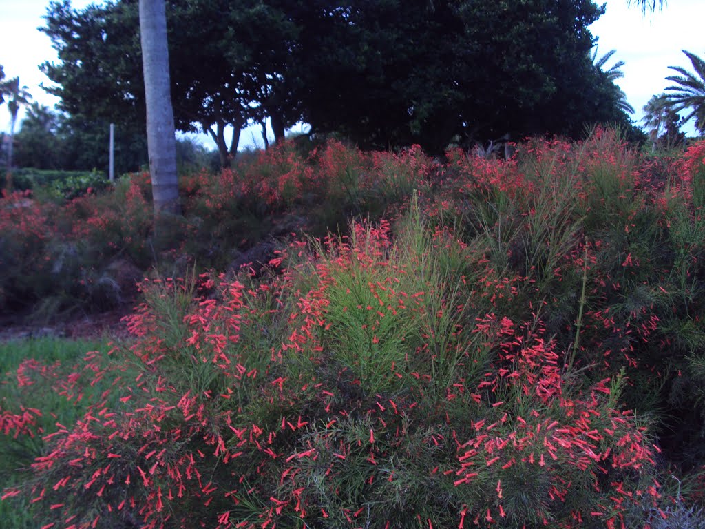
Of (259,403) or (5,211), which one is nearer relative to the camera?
(259,403)

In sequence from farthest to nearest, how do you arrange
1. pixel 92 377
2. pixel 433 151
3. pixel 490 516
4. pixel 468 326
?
pixel 433 151 > pixel 92 377 > pixel 468 326 > pixel 490 516

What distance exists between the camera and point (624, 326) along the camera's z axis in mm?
3729

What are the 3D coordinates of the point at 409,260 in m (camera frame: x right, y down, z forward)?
(0.32, -0.02, 3.32)

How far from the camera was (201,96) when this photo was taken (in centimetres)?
1590

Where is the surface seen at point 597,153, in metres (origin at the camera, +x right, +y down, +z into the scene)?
(2.07, -0.94, 4.98)

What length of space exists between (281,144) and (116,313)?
4208mm

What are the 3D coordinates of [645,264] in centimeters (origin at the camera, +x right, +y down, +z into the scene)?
(199, 0, 400)

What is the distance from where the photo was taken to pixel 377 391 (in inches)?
112

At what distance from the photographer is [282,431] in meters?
2.78

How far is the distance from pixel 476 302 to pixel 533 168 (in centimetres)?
208

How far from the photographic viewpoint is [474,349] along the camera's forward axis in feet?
10.2

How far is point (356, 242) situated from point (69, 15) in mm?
12695

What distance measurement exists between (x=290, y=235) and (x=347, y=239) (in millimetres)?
1392

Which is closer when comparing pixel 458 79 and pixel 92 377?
pixel 92 377

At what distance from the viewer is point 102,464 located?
2.58m

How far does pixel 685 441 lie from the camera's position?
389 cm

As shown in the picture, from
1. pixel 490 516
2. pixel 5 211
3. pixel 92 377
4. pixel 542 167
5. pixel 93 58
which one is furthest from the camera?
pixel 93 58

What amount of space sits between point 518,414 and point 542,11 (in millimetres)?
13362

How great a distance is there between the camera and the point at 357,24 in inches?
579

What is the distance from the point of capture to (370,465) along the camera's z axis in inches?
106

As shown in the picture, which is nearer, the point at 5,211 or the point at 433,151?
the point at 5,211

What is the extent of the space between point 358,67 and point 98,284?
8.67 metres
